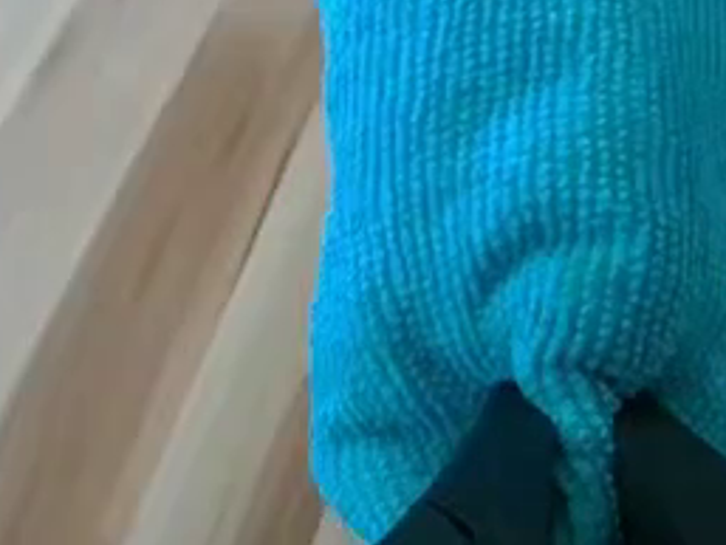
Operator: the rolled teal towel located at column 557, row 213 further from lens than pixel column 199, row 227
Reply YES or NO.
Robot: NO.
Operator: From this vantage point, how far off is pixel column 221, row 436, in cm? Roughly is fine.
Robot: Pixel column 221, row 436 sits about 23cm away.
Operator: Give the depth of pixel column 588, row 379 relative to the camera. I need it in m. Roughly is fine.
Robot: Roughly 0.09m from the viewpoint.
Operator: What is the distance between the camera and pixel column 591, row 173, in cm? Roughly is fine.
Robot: Roughly 10cm from the viewpoint.
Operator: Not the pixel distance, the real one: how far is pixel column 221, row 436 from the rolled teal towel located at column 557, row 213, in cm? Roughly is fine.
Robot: It's about 14cm.
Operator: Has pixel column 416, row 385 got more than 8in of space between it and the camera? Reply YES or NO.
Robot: NO.
